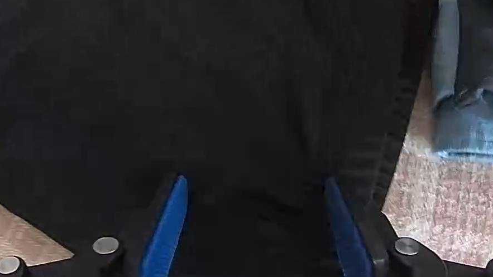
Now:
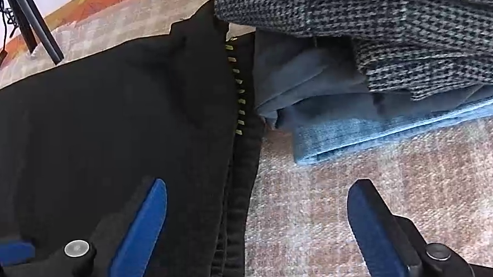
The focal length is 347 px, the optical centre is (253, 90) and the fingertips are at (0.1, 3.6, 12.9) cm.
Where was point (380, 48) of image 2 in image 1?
out of view
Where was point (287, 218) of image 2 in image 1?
[410, 209]
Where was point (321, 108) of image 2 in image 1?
out of view
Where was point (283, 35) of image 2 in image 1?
out of view
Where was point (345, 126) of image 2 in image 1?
out of view
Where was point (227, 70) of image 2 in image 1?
[402, 17]
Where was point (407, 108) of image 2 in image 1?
out of view
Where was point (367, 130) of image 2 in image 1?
out of view
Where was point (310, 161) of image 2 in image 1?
[444, 155]
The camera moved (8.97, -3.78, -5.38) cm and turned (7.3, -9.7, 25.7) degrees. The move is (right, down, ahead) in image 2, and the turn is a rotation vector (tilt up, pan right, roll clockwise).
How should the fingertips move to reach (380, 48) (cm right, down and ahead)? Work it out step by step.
Match in image 1: out of view, so can't triangulate
Depth by eye ~ 11.3 cm
Right of the camera ~ 4.4 cm
Down from the camera ~ -1.5 cm
From the fingertips = (right, down, depth) - fingertips = (4.4, -1.5, 11.3) - (0.1, 3.6, 12.9) = (4.3, -5.1, -1.6) cm
Would closing now pinch that exact spot? no
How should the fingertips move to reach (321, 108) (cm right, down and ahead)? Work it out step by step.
Match in image 1: out of view, so can't triangulate
Depth by eye ~ 15.4 cm
Right of the camera = (x - centre x) * depth / focal length = (321 - 253) * 15.4 / 347 = 3.0 cm
Down from the camera = (y - centre y) * depth / focal length = (108 - 90) * 15.4 / 347 = 0.8 cm
From the fingertips = (right, down, depth) - fingertips = (3.0, 0.8, 15.4) - (0.1, 3.6, 12.9) = (2.9, -2.8, 2.5) cm
Would closing now pinch that exact spot? no
